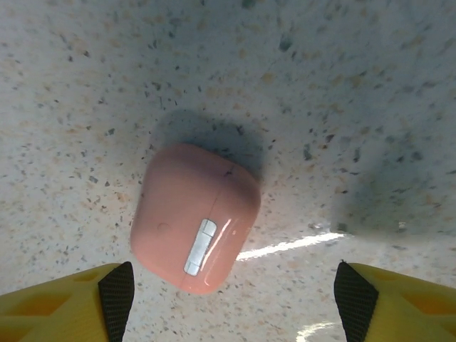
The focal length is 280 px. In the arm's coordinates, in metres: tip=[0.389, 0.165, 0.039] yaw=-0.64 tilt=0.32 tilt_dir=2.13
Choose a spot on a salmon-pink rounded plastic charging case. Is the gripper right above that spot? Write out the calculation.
Salmon-pink rounded plastic charging case: at (194, 217)
Spot straight below the gripper: (242, 255)
Gap right in the picture: about -0.016 m
Gap up in the picture: about 0.017 m
Picture right, in the arm's axes = (cos(yaw), sin(yaw)) = (cos(-0.64), sin(-0.64)) = (0.802, -0.597)
Picture up, in the arm's axes = (-sin(yaw), cos(yaw)) = (0.597, 0.802)
Move = gap right * picture right + gap up * picture up = -0.016 * (0.802, -0.597) + 0.017 * (0.597, 0.802) = (-0.003, 0.023) m
Target = tip + move = (0.389, 0.165) + (-0.003, 0.023) = (0.386, 0.188) m
Distance to move = sqrt((-0.003)^2 + 0.023^2) = 0.023 m
Lined up (within 0.02 m)? 0.023 >= 0.02, so no
